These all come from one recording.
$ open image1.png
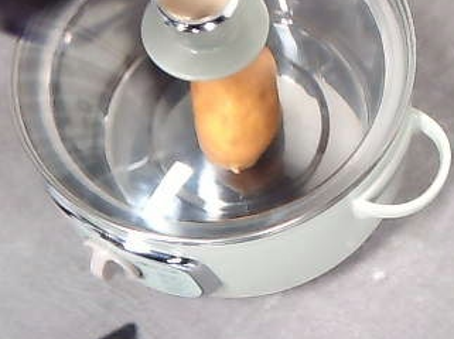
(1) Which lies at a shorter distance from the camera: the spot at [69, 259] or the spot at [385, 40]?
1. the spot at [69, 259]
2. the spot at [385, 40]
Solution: 2
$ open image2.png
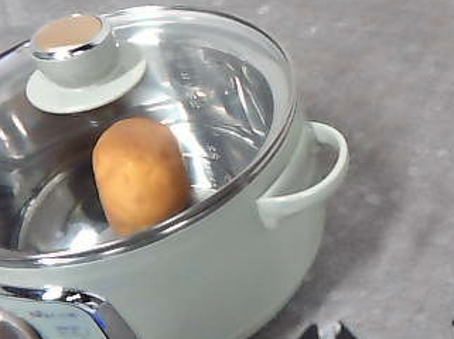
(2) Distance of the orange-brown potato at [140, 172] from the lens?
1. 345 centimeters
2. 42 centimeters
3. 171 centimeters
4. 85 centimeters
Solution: 2
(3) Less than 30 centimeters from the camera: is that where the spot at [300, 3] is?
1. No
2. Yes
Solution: 1
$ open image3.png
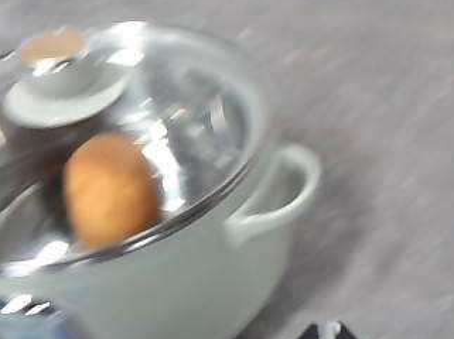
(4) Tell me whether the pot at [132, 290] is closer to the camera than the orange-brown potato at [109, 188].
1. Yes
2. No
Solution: 1
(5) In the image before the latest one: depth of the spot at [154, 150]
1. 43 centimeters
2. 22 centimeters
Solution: 1
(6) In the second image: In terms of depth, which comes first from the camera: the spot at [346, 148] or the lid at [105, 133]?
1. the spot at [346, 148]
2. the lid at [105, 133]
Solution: 1
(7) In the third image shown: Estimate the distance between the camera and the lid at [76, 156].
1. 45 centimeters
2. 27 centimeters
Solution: 1
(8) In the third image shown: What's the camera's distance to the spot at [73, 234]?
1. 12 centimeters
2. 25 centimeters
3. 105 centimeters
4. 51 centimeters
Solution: 4
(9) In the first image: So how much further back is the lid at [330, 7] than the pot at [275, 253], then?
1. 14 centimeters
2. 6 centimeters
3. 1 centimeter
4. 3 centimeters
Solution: 2
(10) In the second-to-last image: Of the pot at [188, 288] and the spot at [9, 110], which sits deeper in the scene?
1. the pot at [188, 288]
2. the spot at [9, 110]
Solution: 2
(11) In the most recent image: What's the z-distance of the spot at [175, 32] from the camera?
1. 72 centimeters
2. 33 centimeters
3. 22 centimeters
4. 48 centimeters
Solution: 4
